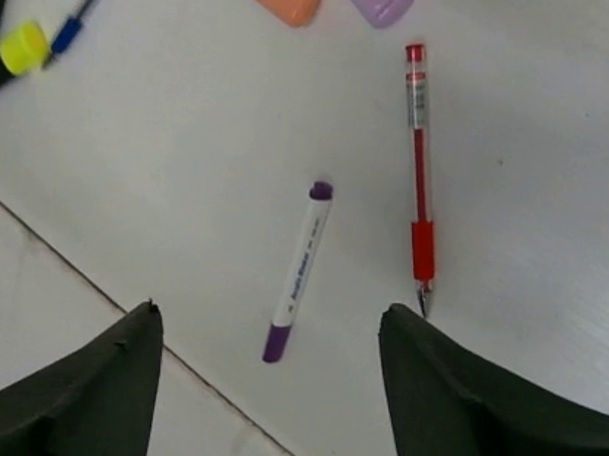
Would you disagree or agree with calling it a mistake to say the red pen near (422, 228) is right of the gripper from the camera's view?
Disagree

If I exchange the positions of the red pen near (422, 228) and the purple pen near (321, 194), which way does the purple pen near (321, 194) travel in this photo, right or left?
Right

